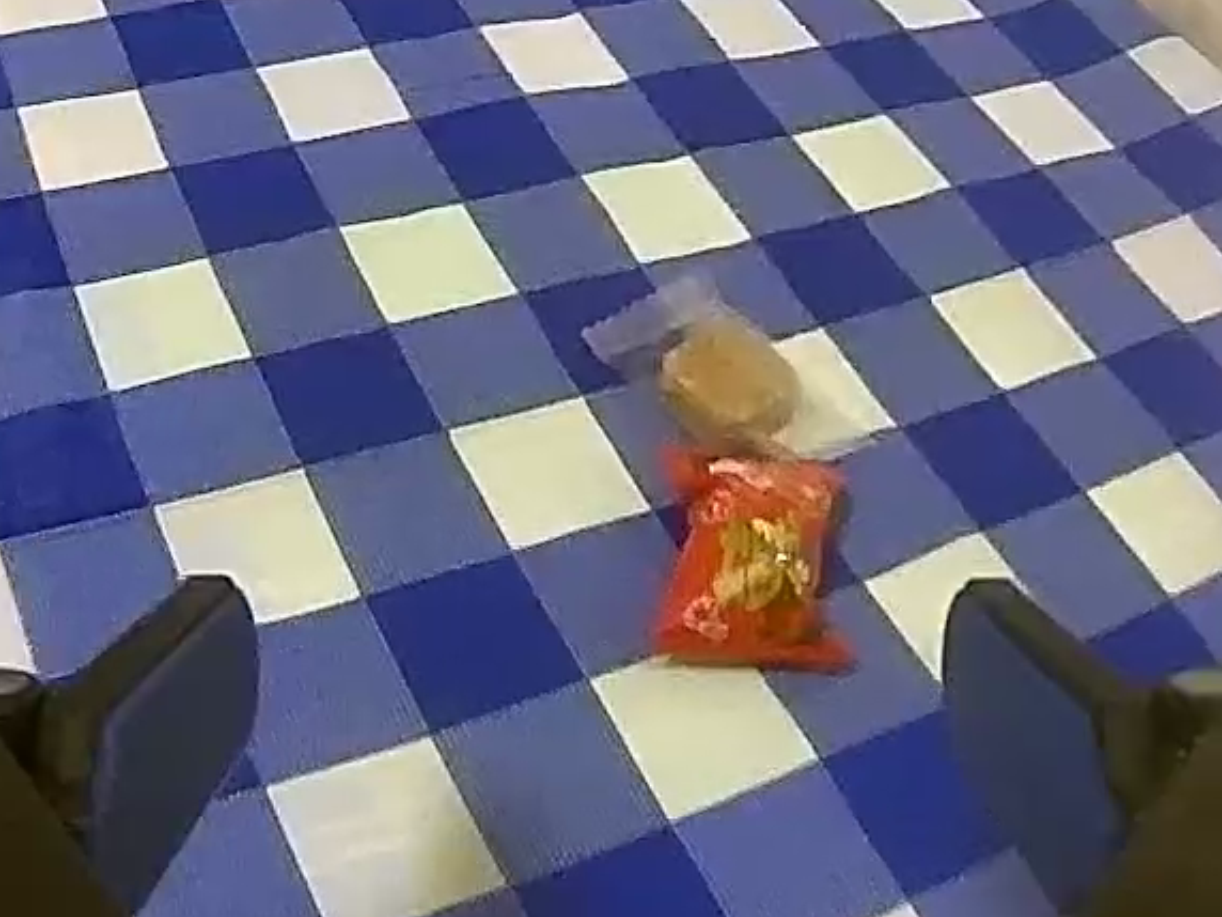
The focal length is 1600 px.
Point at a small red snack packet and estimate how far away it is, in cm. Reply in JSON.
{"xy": [748, 588], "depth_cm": 24.9}
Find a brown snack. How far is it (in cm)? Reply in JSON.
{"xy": [735, 396], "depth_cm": 28.5}
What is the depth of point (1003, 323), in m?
0.327
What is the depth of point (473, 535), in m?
0.265
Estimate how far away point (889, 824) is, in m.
0.235
